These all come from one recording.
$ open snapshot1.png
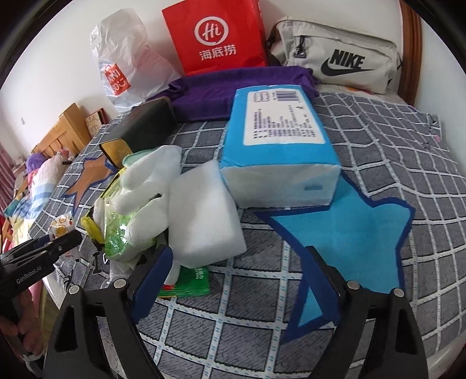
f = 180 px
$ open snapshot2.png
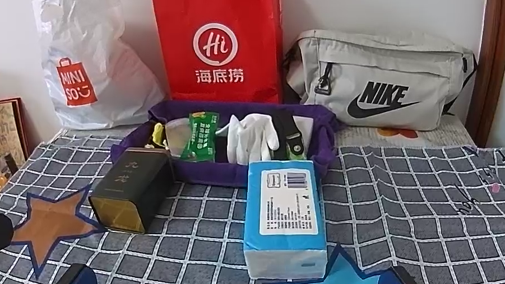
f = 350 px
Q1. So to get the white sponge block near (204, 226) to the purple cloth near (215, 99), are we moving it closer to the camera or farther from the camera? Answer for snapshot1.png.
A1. Farther.

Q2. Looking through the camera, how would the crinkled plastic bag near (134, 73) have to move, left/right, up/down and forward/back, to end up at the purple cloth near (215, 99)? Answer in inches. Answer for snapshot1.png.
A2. Right 9.0 inches; down 6.6 inches; back 3.0 inches.

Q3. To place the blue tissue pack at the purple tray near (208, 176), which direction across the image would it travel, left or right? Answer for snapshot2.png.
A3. Left.

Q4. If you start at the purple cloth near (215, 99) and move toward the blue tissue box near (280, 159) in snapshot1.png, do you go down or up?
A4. Down.

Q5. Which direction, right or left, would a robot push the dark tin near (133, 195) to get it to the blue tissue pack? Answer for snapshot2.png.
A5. Right.

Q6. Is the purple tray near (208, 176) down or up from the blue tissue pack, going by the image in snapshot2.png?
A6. Up.

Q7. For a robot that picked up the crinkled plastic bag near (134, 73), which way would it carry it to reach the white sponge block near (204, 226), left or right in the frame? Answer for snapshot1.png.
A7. Right.

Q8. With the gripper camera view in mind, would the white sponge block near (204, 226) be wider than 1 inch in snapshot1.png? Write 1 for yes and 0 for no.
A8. 1

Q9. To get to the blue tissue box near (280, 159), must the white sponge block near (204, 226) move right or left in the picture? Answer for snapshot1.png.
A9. Right.

